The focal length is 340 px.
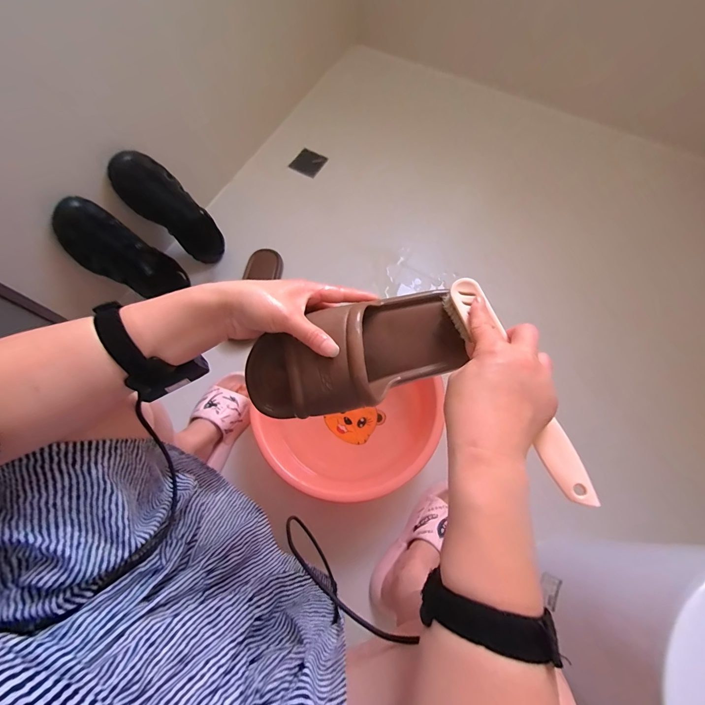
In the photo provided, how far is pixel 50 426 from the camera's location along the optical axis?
278 mm

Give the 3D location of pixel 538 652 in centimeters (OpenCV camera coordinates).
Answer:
(10.4, 16.8, 18.9)

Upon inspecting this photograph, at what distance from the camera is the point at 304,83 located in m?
1.246

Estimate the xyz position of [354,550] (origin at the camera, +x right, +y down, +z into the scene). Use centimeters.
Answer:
(0.4, 40.5, 69.1)

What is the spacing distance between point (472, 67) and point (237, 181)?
1.140 meters

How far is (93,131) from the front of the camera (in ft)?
2.103

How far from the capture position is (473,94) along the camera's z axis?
1.221m

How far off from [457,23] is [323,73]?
1.881ft

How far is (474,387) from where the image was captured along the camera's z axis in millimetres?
259

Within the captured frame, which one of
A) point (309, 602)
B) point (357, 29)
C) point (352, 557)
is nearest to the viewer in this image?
point (309, 602)

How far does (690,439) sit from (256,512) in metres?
0.971

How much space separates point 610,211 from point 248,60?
4.076 feet

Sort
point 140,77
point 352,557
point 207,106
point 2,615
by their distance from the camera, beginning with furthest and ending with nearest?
point 207,106 > point 140,77 > point 352,557 > point 2,615

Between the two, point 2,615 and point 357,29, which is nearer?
point 2,615

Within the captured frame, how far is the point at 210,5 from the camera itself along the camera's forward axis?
0.848 metres

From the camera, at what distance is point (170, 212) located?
0.757m

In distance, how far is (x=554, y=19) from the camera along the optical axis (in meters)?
1.304

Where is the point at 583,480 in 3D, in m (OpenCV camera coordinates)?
(0.183, 0.101, 0.267)

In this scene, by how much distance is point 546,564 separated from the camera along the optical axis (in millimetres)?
604

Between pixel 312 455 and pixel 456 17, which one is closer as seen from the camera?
pixel 312 455

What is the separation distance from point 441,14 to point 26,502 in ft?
6.055

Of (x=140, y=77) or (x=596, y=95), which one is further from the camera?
(x=596, y=95)

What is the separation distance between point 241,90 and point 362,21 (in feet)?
1.752
